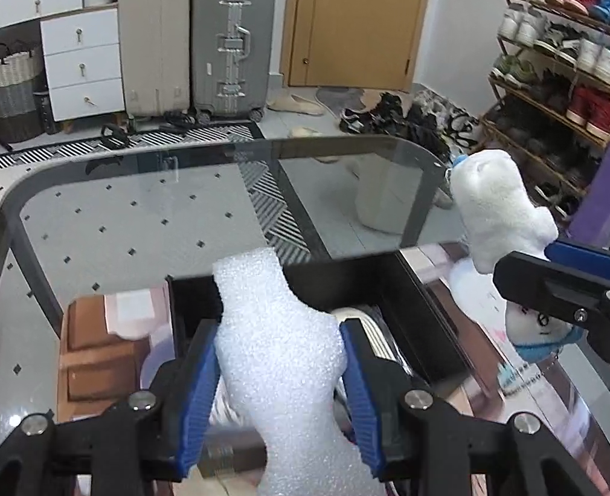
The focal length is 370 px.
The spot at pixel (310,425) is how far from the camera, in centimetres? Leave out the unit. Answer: 9.9
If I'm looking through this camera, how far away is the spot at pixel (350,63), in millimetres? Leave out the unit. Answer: 2101
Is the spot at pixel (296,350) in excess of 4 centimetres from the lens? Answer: yes
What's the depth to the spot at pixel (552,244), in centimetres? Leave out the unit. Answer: 13.1
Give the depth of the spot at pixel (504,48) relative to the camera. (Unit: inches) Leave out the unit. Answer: 54.1
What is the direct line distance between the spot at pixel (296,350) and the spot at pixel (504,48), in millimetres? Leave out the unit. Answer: 1852
